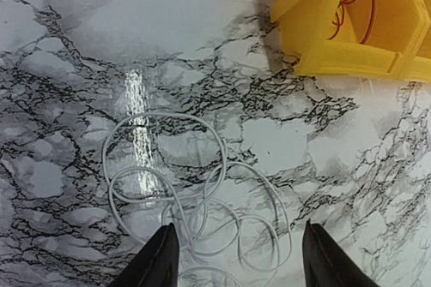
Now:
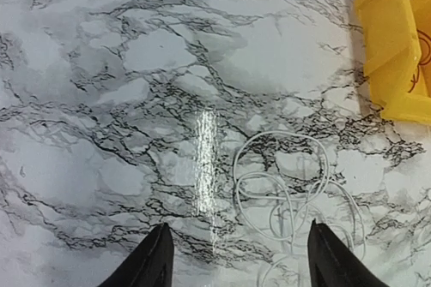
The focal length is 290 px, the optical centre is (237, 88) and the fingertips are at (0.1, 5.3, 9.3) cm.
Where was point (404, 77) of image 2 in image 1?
[323, 19]
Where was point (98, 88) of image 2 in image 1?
out of view
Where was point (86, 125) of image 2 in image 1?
out of view
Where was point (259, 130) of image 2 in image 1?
[131, 110]
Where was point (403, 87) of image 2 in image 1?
[323, 33]
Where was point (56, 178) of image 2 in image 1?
out of view
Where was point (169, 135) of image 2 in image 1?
[21, 136]
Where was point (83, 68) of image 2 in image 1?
out of view
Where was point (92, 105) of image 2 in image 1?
out of view
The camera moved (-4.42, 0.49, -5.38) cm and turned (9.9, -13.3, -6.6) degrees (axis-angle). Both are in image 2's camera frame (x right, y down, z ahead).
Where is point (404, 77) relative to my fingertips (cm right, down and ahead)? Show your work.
Match in image 1: (323, 19)
Lens distortion: too large to triangulate
Estimated depth ≈ 21.8 cm
Right of the camera ≈ 14.1 cm
Down from the camera ≈ -1.0 cm
Offset = (right, down, depth) − fingertips = (14.1, -1.0, 21.8) − (0.1, 5.3, 9.3) = (14.0, -6.3, 12.5) cm
Between the fingers? no
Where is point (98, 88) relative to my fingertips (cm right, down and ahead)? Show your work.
Match in image 1: out of view, so can't triangulate
Estimated depth ≈ 20.4 cm
Right of the camera ≈ -10.7 cm
Down from the camera ≈ 0.0 cm
Offset = (right, down, depth) − fingertips = (-10.7, 0.0, 20.4) − (0.1, 5.3, 9.3) = (-10.8, -5.3, 11.1) cm
Between the fingers? no
